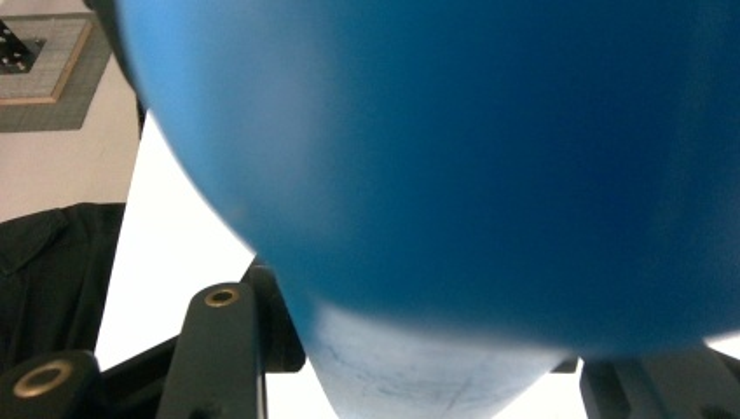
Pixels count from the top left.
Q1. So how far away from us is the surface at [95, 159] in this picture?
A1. It's 1034 millimetres away.

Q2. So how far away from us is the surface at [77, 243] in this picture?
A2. It's 365 millimetres away.

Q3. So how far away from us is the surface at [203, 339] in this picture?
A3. It's 67 millimetres away.

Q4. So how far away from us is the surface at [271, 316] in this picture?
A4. It's 84 millimetres away.

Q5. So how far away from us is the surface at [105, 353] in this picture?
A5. It's 235 millimetres away.

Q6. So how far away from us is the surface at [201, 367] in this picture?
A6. It's 61 millimetres away.

